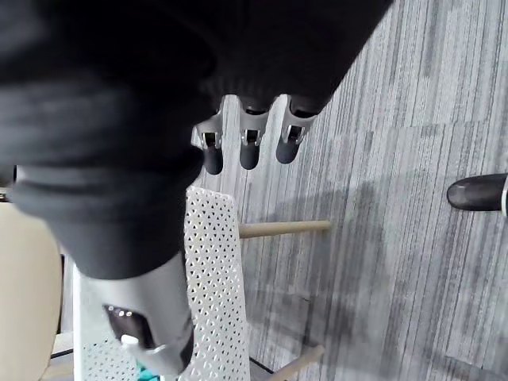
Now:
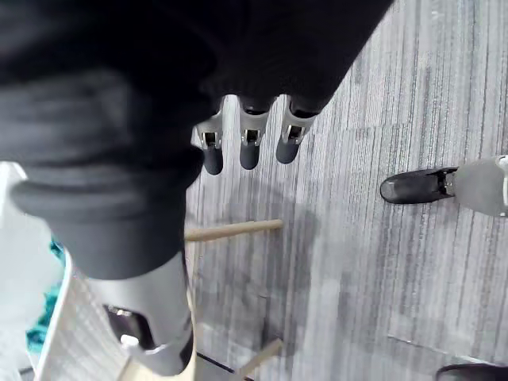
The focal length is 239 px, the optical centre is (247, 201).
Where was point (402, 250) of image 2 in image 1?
[470, 262]
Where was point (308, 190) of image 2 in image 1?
[362, 191]
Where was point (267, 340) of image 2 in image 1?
[308, 345]
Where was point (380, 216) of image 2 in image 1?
[445, 223]
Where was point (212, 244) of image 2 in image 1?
[255, 241]
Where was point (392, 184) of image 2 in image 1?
[462, 188]
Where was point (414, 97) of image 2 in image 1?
[494, 92]
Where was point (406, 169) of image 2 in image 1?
[480, 172]
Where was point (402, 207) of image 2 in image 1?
[472, 214]
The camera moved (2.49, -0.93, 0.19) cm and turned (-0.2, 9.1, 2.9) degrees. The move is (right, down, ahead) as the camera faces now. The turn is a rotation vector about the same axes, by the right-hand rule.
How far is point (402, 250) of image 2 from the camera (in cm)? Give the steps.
Same point in image 1: (470, 262)
Lens distortion: small
Corrected for the turn = (470, 262) rotated by (0.2, -9.1, -2.9) degrees = (410, 245)
Parallax in x = 410 - 402 = 8 px, too small to triangulate
Depth: about 53.5 cm
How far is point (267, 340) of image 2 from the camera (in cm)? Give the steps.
Same point in image 1: (308, 345)
Lens distortion: small
Corrected for the turn = (308, 345) rotated by (0.2, -9.1, -2.9) degrees = (276, 337)
Parallax in x = 276 - 267 = 9 px, too small to triangulate
Depth: about 73.9 cm
